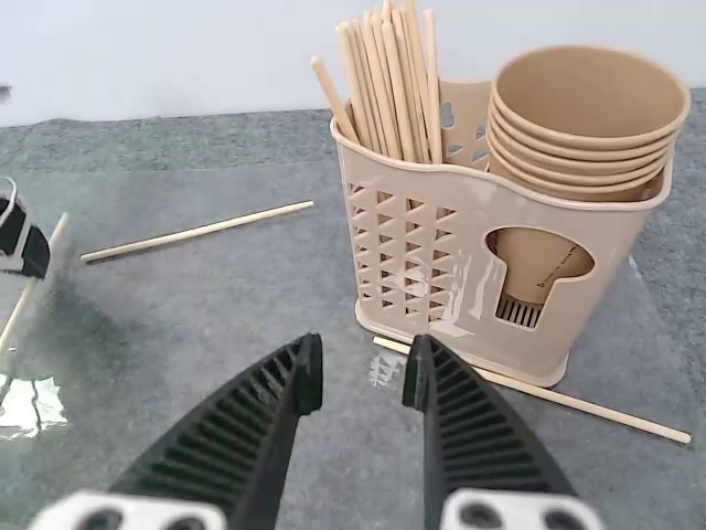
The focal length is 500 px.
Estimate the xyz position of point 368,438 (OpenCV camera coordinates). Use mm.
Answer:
(3, 103, 297)

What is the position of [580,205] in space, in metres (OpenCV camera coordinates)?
(0.084, -0.023, 0.194)

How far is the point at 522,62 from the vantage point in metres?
0.219

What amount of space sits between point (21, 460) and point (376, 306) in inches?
9.28

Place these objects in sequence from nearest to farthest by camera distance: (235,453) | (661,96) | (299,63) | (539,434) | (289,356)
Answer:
(235,453)
(289,356)
(661,96)
(539,434)
(299,63)

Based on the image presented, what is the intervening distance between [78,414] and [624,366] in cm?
34.9

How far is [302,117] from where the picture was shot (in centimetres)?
50.9

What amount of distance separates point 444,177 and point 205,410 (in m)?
0.151

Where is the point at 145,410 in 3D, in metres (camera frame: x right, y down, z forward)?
(-0.139, 0.092, 0.317)

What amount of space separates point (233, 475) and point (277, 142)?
434 mm

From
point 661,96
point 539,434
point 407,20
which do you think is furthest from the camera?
point 539,434

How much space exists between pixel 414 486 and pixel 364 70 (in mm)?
223

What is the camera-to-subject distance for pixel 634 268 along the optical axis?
36.7cm

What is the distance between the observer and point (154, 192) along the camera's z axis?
447 mm

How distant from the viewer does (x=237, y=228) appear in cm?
41.4

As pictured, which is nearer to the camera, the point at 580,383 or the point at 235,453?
the point at 235,453

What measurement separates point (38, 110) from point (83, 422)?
14.27 inches

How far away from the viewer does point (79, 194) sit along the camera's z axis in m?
0.450

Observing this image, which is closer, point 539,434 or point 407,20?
point 407,20

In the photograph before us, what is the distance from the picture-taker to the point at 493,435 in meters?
0.094

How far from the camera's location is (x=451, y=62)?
0.483 meters

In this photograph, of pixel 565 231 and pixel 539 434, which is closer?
pixel 565 231

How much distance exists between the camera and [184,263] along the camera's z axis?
393 mm
